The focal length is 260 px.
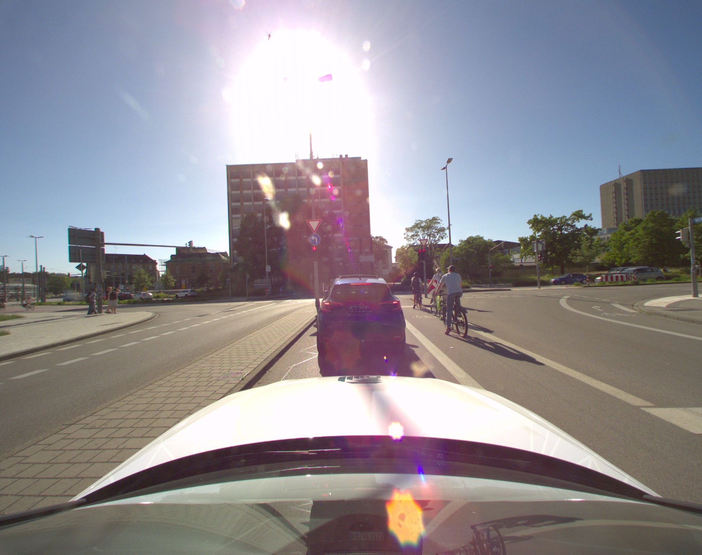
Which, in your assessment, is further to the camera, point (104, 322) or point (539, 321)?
point (104, 322)

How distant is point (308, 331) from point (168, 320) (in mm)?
8986

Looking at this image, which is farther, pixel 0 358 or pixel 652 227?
pixel 652 227

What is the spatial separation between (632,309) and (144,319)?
841 inches

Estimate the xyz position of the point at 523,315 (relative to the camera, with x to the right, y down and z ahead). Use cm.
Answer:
(626, 144, 982)

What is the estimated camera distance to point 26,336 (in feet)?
31.4

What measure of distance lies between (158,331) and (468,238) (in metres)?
45.3

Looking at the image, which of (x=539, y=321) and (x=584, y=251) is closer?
(x=539, y=321)

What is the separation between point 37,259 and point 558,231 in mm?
104417

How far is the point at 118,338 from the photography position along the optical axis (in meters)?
8.26

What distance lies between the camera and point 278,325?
8.21 m

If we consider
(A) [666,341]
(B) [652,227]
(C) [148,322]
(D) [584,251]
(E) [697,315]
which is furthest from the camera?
(B) [652,227]

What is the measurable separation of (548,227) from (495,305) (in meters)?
44.8

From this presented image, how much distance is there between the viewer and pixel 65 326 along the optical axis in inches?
490

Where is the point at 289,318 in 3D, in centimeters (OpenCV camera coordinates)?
(-237, 150, 935)

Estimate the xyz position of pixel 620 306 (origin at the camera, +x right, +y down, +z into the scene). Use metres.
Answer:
(11.15, 1.26, 11.06)

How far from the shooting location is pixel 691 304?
1014cm

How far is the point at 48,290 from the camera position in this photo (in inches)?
2128

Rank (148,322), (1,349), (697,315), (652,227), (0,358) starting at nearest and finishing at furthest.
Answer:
1. (0,358)
2. (1,349)
3. (697,315)
4. (148,322)
5. (652,227)

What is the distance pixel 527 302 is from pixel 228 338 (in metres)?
13.9

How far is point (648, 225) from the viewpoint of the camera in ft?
154

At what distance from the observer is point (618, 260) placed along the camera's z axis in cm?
4572

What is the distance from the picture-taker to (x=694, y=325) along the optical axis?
7261 mm
